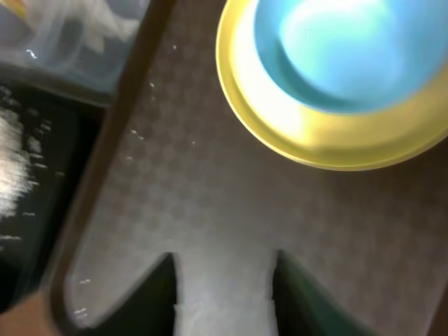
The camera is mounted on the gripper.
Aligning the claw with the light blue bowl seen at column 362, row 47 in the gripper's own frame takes 107mm to the right and 59mm up.
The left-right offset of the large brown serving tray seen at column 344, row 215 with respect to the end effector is 93mm to the right.
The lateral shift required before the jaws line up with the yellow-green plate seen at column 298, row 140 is 59mm to the right.
